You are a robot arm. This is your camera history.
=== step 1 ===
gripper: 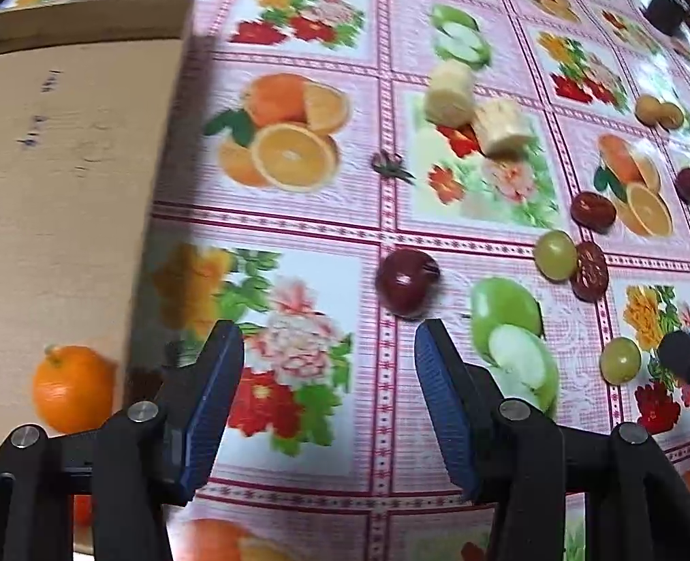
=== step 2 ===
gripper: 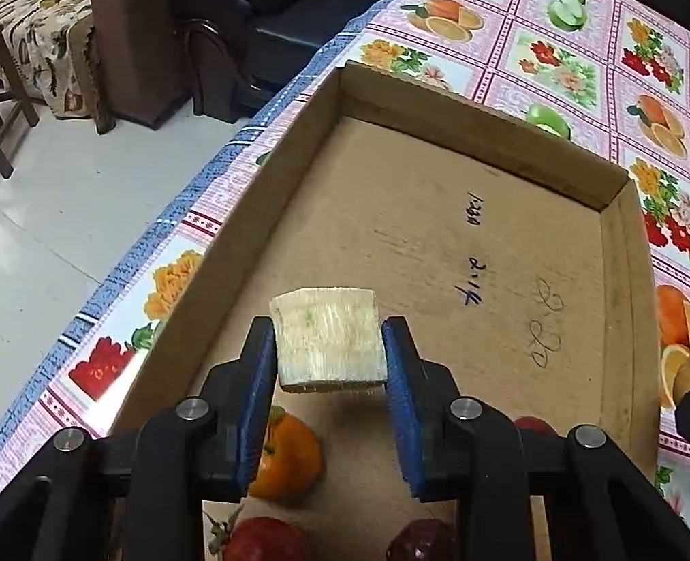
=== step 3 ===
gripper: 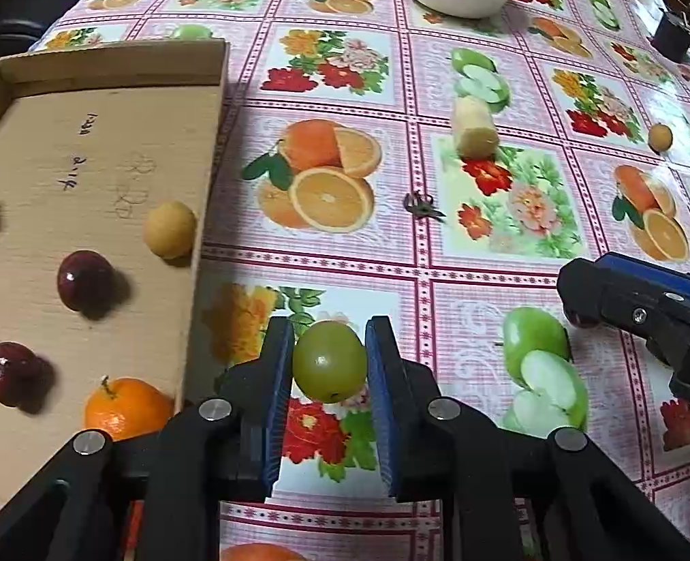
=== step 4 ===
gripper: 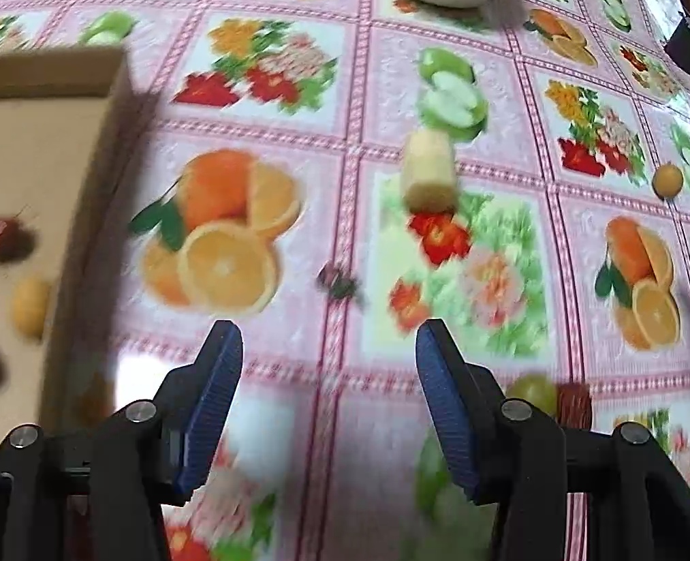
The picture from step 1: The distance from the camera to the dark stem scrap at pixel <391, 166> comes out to 21.7 cm.
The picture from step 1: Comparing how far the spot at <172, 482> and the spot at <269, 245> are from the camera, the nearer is the spot at <172, 482>.
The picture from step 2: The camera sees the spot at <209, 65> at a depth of 115.6 cm.
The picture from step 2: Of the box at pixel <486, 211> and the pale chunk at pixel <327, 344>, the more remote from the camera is the box.
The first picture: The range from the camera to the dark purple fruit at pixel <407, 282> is 17.1 cm.
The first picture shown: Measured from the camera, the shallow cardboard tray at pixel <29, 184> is 17.5 cm away.
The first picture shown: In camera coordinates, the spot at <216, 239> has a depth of 18.8 cm.
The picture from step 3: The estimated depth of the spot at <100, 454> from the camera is 6.7 cm.
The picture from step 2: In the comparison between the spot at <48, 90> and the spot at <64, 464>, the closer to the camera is the spot at <64, 464>.
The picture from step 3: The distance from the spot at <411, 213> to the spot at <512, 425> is 12.5 cm.
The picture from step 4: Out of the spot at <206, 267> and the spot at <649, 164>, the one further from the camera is the spot at <649, 164>.
